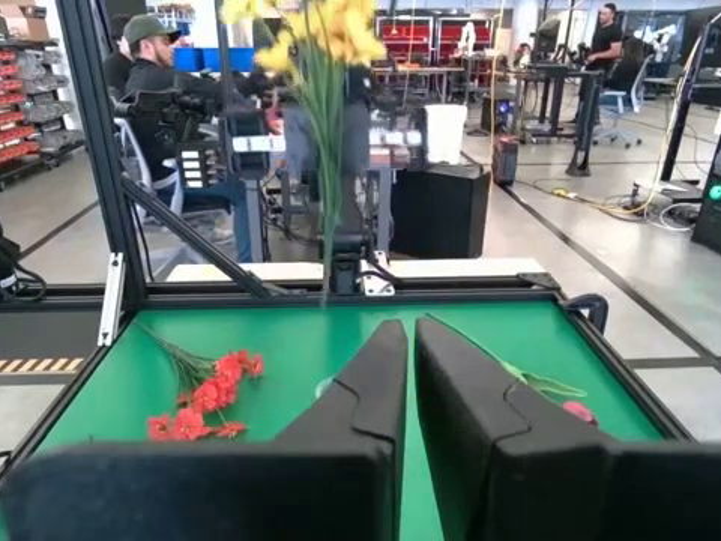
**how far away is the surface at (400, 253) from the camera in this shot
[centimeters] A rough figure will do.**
301 centimeters or so.

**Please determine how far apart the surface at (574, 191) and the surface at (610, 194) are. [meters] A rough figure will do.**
Roughly 0.28 meters.

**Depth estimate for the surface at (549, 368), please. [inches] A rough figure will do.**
Roughly 26 inches.

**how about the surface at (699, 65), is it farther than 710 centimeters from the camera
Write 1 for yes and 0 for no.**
0

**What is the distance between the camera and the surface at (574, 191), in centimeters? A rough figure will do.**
It's 419 centimeters away.

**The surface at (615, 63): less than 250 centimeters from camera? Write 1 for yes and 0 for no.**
0

